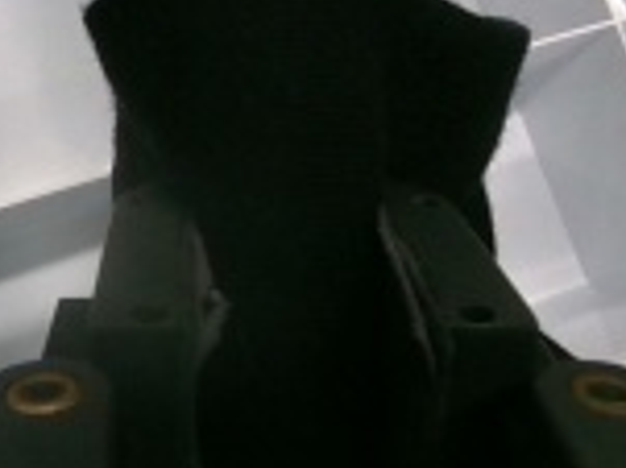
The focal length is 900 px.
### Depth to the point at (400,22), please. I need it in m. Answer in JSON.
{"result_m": 0.098}

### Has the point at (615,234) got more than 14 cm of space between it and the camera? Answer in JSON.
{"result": true}

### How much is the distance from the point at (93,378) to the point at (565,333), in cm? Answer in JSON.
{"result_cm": 22.5}

